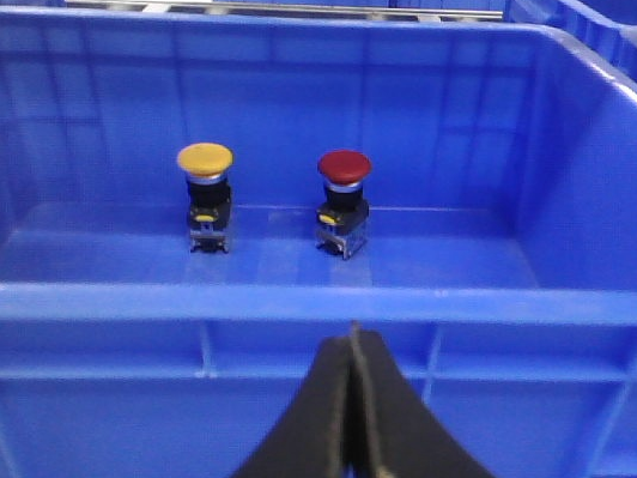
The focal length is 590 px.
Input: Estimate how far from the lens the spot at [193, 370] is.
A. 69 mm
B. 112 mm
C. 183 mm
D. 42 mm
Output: C
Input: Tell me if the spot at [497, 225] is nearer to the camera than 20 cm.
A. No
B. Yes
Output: A
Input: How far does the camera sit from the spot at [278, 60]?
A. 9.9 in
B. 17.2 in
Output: B
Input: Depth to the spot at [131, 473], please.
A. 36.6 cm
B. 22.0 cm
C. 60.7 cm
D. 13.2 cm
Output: B
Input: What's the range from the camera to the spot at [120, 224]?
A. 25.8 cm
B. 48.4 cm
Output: B
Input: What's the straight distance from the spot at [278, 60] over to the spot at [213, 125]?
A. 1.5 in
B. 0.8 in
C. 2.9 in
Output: C
